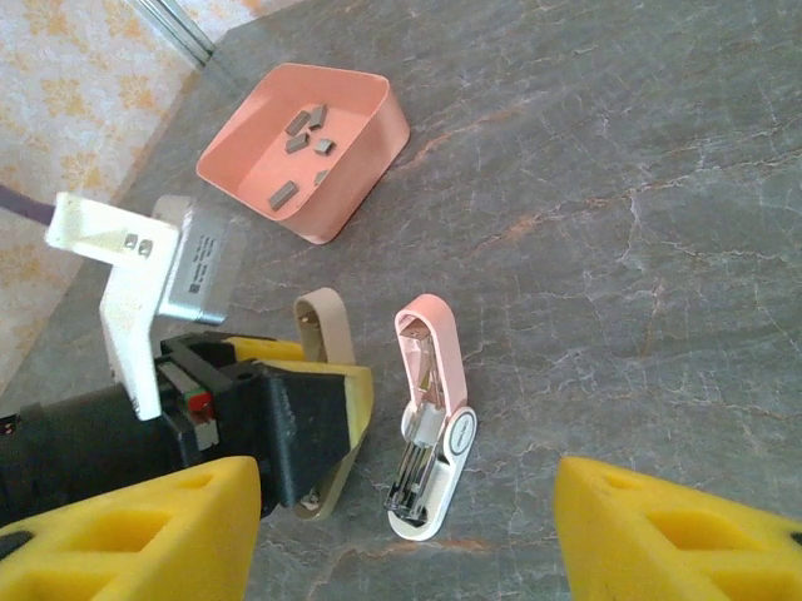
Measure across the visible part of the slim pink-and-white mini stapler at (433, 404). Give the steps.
True size ≈ 11.1 cm
Opposite edges: (426, 538), (439, 299)
Size in the image = √((439 − 426)² + (538 − 299)²) = 239 px
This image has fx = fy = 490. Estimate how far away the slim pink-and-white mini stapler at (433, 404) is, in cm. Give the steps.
Distance from the camera = focal length × true size / size in the image = 490 × 11.1 / 239 = 22.8 cm
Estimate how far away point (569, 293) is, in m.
0.249
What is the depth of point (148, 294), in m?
0.161
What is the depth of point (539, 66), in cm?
33.9
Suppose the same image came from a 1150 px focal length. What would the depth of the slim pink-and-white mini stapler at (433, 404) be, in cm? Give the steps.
Distance from the camera = focal length × true size / size in the image = 1150 × 11.1 / 239 = 53.4 cm
